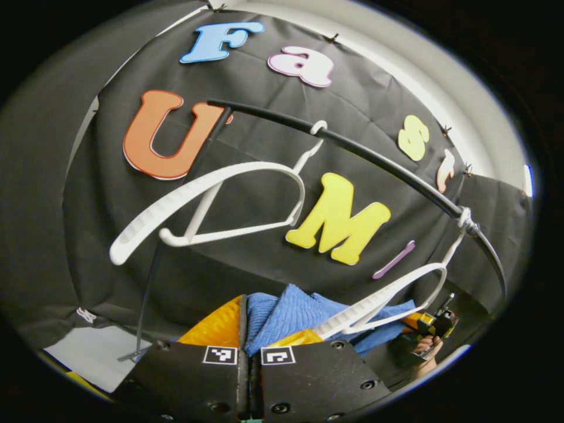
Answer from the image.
From the camera's viewpoint, the closer of point x=258, y=309 and the rail at pixel x=376, y=161 is point x=258, y=309.
From the camera's viewpoint, the closer of the blue garment at pixel x=288, y=314 and point x=384, y=222 is the blue garment at pixel x=288, y=314.
From the camera's viewpoint, the closer of point x=224, y=338 and point x=361, y=249 is point x=224, y=338.
From the camera's viewpoint, the closer of point x=207, y=127 and point x=342, y=178 is point x=207, y=127.
The distance between the lens and point x=104, y=192 is 400 mm.
The direct distance between the blue garment at pixel x=288, y=314 and point x=384, y=222 works out to 653 mm.
